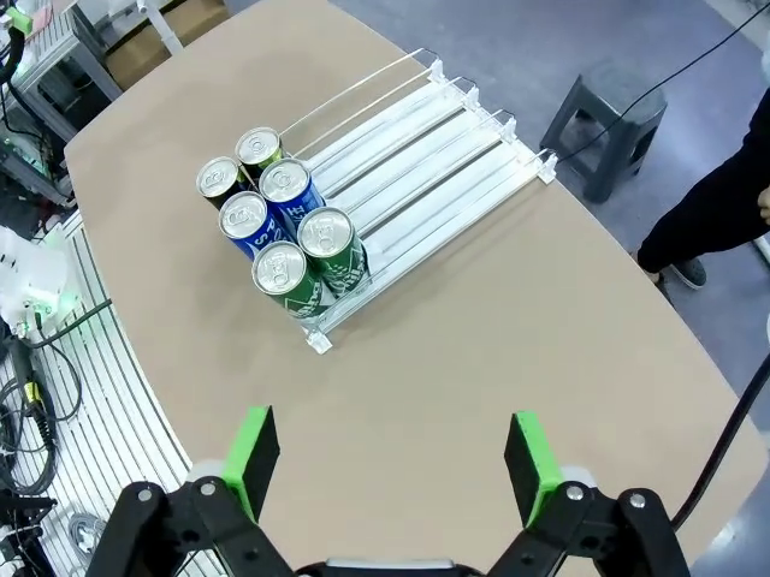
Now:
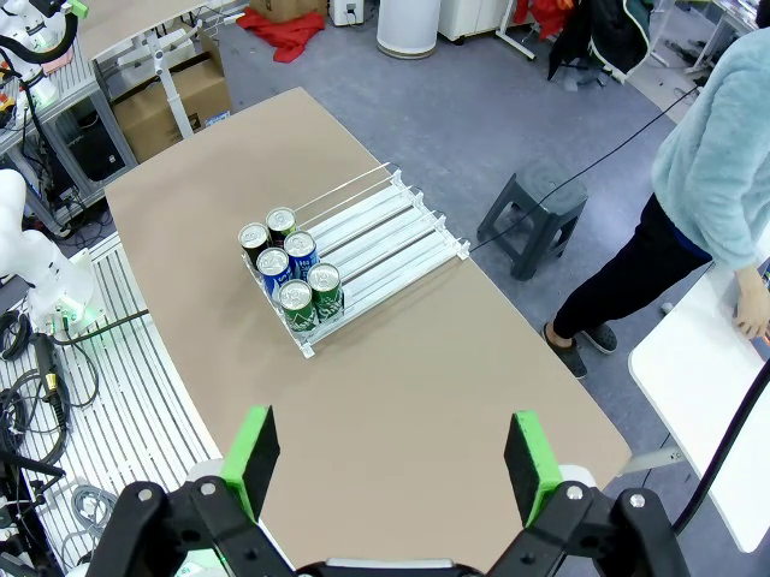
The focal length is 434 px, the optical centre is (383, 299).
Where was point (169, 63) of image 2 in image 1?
[158, 3]
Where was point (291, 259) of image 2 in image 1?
[273, 206]
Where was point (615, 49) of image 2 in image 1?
out of view
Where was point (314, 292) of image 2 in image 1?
[311, 259]
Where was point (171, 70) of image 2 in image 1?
[162, 10]
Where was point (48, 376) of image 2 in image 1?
[27, 386]
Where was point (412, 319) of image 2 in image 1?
[478, 280]
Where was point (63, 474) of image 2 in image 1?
[54, 503]
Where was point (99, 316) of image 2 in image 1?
[76, 304]
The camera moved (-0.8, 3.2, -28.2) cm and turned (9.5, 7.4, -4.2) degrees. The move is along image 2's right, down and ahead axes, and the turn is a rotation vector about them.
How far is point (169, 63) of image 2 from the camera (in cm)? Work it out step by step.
Match in image 1: (158, 3)
Lens distortion: too large to triangulate
Depth by eye: about 187.2 cm
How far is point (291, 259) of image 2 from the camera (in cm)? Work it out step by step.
Match in image 1: (273, 206)
Lens distortion: small
Corrected for the turn = (273, 206) rotated by (-9.5, -7.4, 4.2) degrees = (219, 267)
Shift in x = 219 - 291 = -72 px
Pixels from centre = 219 - 383 = -164 px
Depth = (focal length * move right - pixels from centre * move ahead) / shift = (434 * (-0.8) - (-164) * (-28.2)) / (-72) = (-347.2 - 4624.8) / (-72) = -4972 / (-72) = 69.1 cm
